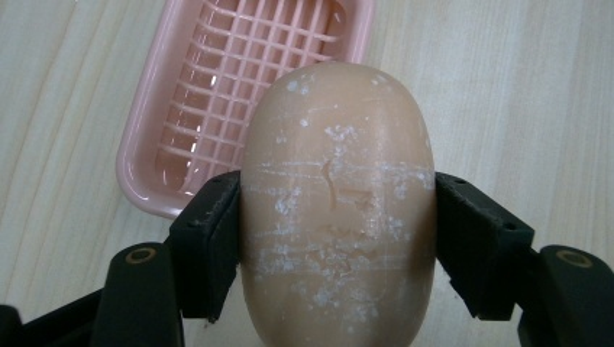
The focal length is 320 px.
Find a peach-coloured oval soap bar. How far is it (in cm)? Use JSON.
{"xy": [338, 174], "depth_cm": 7.5}
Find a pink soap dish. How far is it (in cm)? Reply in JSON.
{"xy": [229, 44], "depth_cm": 15.0}
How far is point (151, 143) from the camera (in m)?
0.13
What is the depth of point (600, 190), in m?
0.16
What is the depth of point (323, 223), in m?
0.07
